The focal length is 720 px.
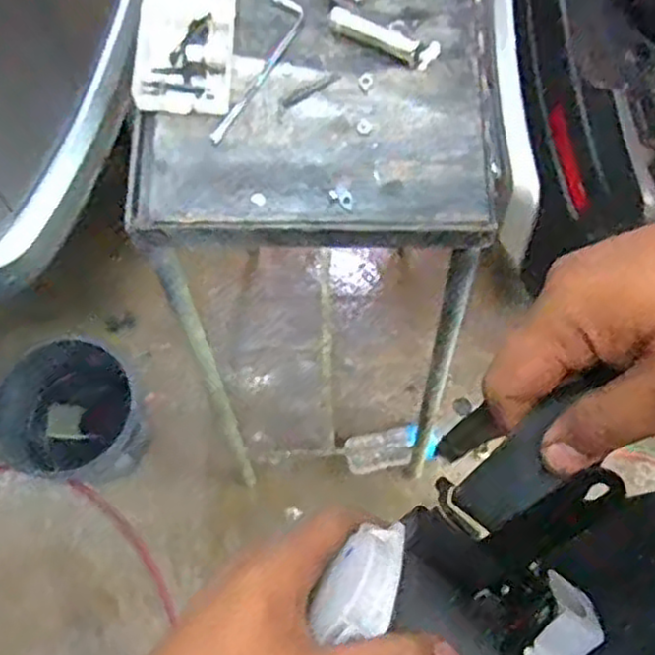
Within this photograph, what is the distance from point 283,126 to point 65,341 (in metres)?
0.836

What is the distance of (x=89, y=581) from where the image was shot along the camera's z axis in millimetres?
1361

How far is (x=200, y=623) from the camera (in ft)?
0.819

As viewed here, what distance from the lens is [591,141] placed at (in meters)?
1.229

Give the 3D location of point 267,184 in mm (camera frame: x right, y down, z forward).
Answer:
(-53, -125, 684)

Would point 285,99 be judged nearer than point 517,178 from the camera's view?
Yes

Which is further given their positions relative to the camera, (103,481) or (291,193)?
(103,481)

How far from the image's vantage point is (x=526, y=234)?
4.510 feet

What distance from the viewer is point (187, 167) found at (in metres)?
0.687

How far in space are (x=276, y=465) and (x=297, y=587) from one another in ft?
3.854

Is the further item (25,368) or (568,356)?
(25,368)

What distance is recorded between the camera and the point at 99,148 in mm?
1415

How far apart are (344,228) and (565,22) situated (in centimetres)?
77.3

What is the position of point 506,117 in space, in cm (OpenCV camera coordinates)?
(32.0, -36.6, 135.4)

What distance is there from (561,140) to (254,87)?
726 millimetres

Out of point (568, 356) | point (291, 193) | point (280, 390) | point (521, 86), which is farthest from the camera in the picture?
point (280, 390)

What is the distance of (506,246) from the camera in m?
1.402

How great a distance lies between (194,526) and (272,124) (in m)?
0.945

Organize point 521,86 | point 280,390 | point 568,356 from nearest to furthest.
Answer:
point 568,356 → point 521,86 → point 280,390

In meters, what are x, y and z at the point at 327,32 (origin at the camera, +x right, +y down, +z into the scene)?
(0.001, -0.278, 0.749)

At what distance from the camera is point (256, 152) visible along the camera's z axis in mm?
696

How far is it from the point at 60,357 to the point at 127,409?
15.4cm

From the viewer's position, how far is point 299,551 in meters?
0.283
